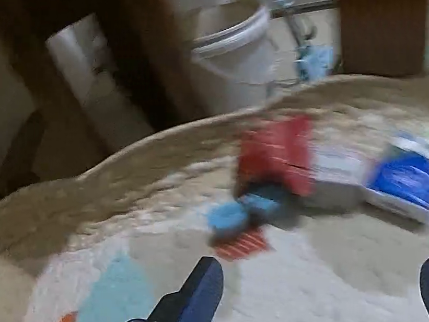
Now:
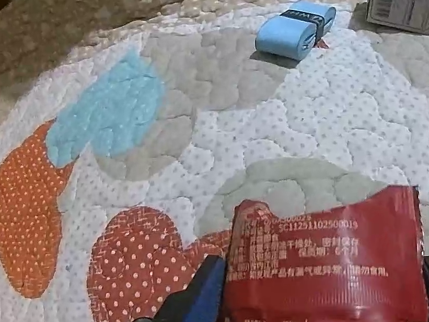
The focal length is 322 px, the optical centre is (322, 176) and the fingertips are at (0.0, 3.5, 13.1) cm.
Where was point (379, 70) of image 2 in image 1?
[311, 267]
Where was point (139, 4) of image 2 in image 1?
[116, 203]
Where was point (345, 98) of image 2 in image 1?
[285, 300]
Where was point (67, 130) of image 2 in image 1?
out of view
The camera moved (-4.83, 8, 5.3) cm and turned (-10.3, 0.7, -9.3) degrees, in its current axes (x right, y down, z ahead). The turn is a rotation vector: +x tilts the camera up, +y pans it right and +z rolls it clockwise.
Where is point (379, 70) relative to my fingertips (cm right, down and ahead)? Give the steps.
Same point in image 1: (311, 267)
Lens distortion: small
Without the rotation = (311, 267) rotated by (10.3, -0.7, 9.3) degrees = (298, 204)
Disparity in y = 204 − 70 = 134 px
Pixels from centre = 204 − 176 = 28 px
Depth = (focal length × move down − pixels from centre × move ahead) ÷ disparity = (322 × 8 − 28 × 5.3) ÷ 134 = (2576 − 148.4) ÷ 134 = 2427.6 ÷ 134 = 18.1 cm
Right of the camera ≈ 3.4 cm
Down from the camera ≈ -6.2 cm
Offset = (right, down, depth) − fingertips = (3.4, -6.2, 18.1) − (0.0, 3.5, 13.1) = (3.4, -9.7, 5.0) cm
Between the fingers? no
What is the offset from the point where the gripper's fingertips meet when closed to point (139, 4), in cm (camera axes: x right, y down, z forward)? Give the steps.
Same point in image 1: (116, 203)
Lens distortion: too large to triangulate
Estimated depth ≈ 18.9 cm
Right of the camera ≈ -13.8 cm
Down from the camera ≈ -13.0 cm
Offset = (right, down, depth) − fingertips = (-13.8, -13.0, 18.9) − (0.0, 3.5, 13.1) = (-13.8, -16.5, 5.8) cm
Between the fingers? no
